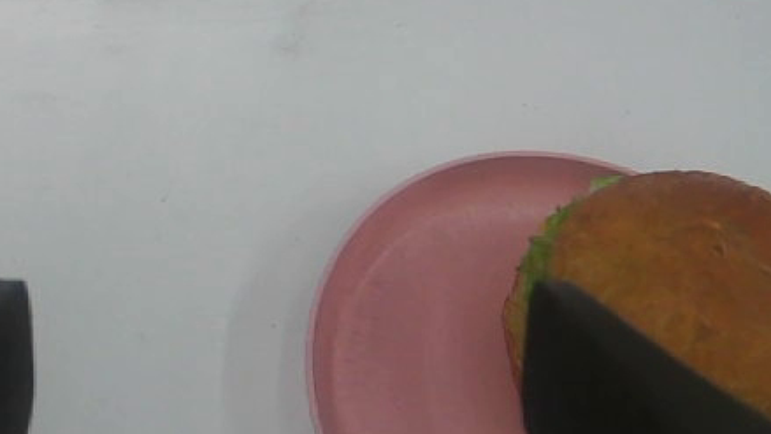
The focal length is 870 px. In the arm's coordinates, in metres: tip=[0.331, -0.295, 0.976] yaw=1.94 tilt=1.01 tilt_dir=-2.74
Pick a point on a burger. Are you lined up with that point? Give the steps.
Burger: at (694, 294)
Spot straight below the gripper: below the picture
Error right in the picture ≈ 0.133 m
Error up in the picture ≈ 0.079 m
Picture right, in the arm's axes = (cos(yaw), sin(yaw)) = (cos(1.94), sin(1.94)) = (-0.361, 0.933)
Picture up, in the arm's axes = (-sin(yaw), cos(yaw)) = (-0.933, -0.361)
Move = error right × picture right + error up × picture up = 0.133 × (-0.361, 0.933) + 0.079 × (-0.933, -0.361) = (-0.122, 0.096) m
Goal = tip + move = (0.331, -0.295) + (-0.122, 0.096) = (0.209, -0.199) m
Length of the move = √((-0.122)² + 0.096²) = 0.155 m
Lined up (within 0.02 m)? 0.155 ≥ 0.02, so no
